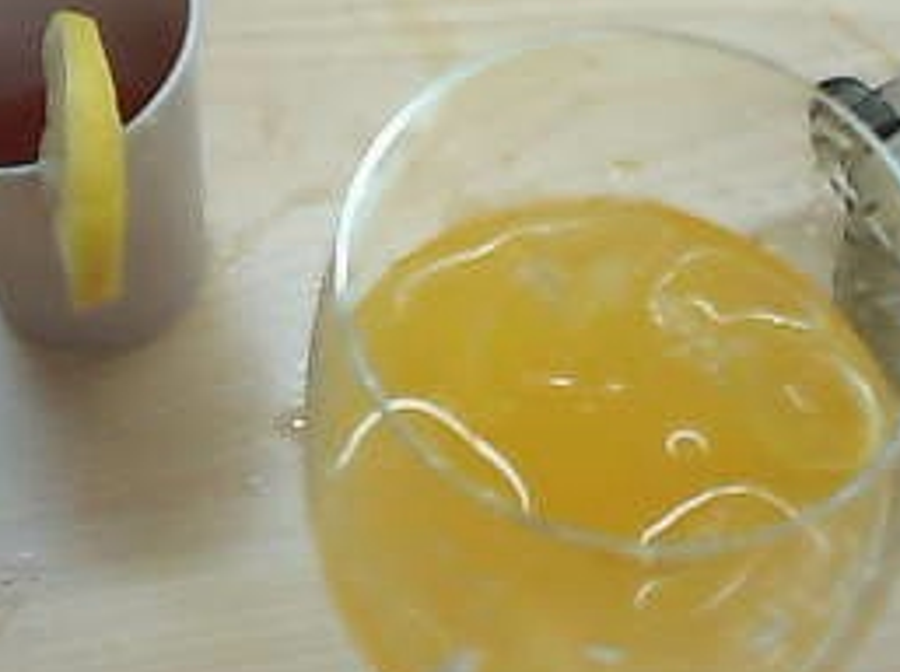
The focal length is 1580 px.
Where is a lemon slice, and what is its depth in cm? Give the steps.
Location: (82, 145)
Edges: (68, 11), (97, 307)
Size in pixels = sqrt((97 - 68)**2 + (307 - 11)**2) = 297 px
Physical size ~ 5.4 cm
Depth = focal length * physical size / size in pixels = 1580 * 5.4 / 297 = 28.7 cm
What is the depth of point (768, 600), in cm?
18.5
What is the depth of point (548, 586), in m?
0.178
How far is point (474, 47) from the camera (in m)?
0.434
